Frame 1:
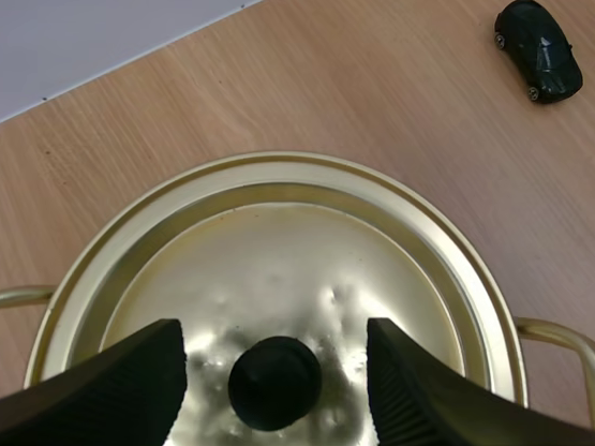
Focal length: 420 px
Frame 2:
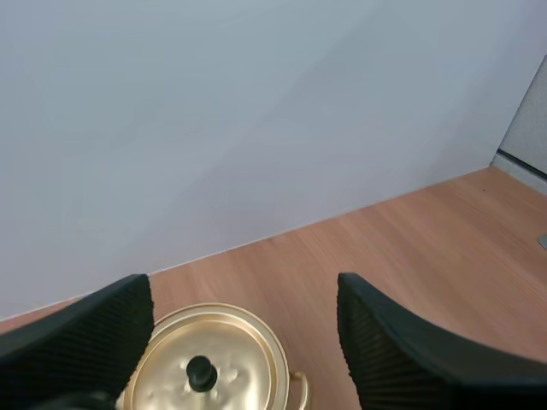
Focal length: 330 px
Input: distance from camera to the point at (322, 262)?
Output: approx. 20.7 in
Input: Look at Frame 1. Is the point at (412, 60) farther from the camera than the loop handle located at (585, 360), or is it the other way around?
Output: the point at (412, 60)
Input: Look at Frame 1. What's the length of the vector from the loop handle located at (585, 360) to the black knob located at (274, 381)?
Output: approx. 3.8 in
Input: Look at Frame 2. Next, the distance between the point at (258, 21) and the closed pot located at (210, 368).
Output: approx. 13.6 in
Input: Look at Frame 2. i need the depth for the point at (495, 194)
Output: approx. 25.9 in
